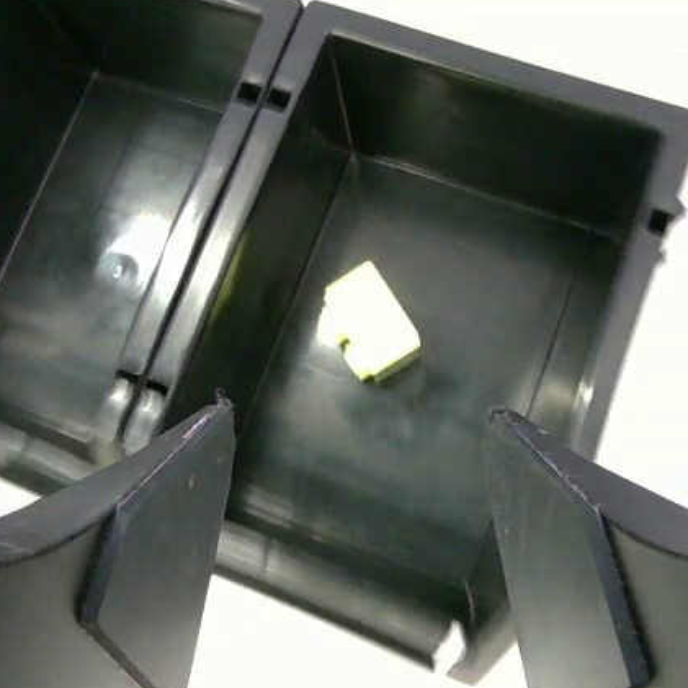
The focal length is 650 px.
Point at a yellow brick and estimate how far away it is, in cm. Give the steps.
Pixel: (370, 324)
Edges: (334, 347), (399, 304)
Apparent size = √((399 - 334)² + (347 - 304)²) = 78 px
Physical size ≈ 2.7 cm
Distance from the camera = focal length · physical size / apparent size = 650 · 2.7 / 78 = 22.5 cm
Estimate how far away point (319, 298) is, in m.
0.252
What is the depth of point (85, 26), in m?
0.238
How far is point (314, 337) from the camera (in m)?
0.250
